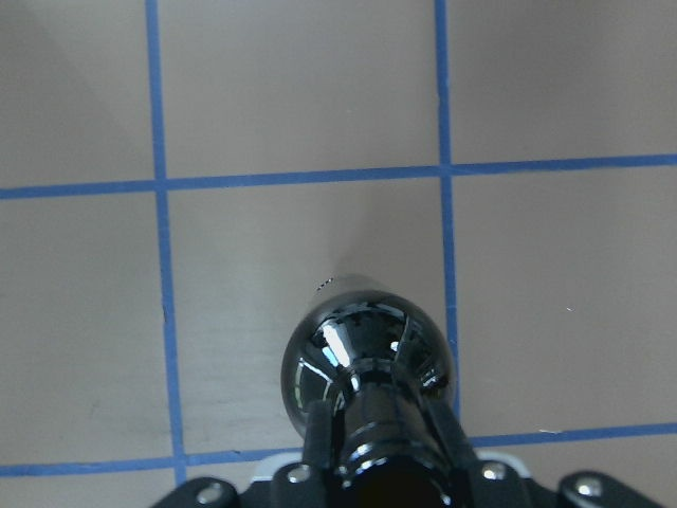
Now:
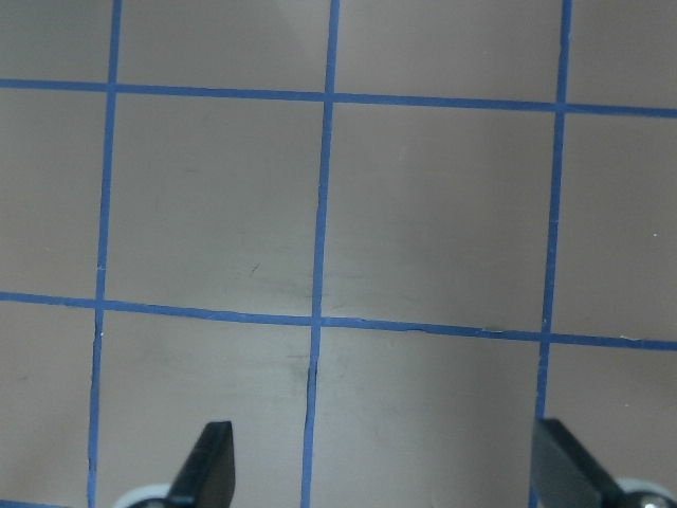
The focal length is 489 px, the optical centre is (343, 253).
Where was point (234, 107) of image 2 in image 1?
[40, 207]
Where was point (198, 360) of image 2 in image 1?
out of view
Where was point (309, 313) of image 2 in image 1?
[169, 453]
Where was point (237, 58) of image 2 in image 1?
[35, 145]
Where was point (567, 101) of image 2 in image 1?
[453, 161]
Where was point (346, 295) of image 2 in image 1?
[213, 425]
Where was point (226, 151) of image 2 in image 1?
[38, 265]
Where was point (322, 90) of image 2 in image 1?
[151, 177]
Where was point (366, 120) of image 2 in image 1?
[211, 208]
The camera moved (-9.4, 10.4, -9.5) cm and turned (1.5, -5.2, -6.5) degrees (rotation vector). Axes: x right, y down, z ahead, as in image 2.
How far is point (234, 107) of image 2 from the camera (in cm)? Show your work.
Match in image 1: (40, 207)
Lens distortion: small
Corrected for the turn = (40, 207) rotated by (-1.5, 5.2, 6.5) degrees = (105, 192)
Parallax in x = 105 - 234 = -129 px
Pixels from centre = 105 - 343 = -238 px
Depth = (focal length · move right - pixels from centre · move ahead) / parallax = (489 · (-9.4) - (-238) · (-9.5)) / (-129) = (-4596.6 - 2261) / (-129) = -6857.6 / (-129) = 53.2 cm
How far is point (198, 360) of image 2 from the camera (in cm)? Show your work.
Match in image 1: out of view, so can't triangulate
Depth by eye ≈ 53.6 cm
